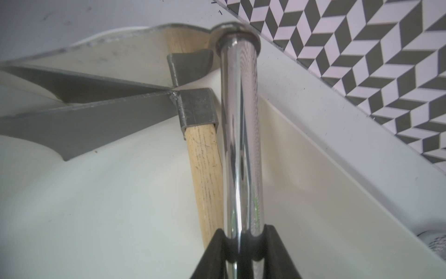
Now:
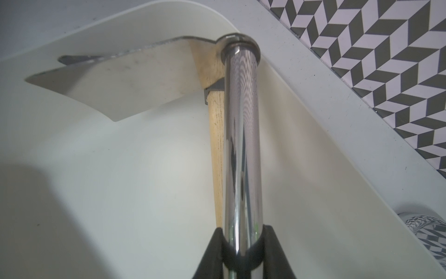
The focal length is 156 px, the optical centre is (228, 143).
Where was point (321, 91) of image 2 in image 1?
[314, 104]
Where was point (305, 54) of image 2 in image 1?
[291, 67]
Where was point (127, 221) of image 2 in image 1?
out of view
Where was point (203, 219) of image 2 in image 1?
out of view
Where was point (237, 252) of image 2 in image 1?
moved
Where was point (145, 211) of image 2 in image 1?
out of view
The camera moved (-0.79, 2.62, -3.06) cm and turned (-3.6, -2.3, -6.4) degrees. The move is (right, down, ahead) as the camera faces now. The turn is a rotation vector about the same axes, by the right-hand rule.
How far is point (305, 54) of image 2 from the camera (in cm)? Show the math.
In image 1: (291, 67)
Lens distortion: small, but non-square pixels can throw off triangulation
Depth by eye ~ 28.6 cm
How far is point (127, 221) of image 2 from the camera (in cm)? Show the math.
In image 1: out of view, so can't triangulate
Depth by eye ~ 15.3 cm
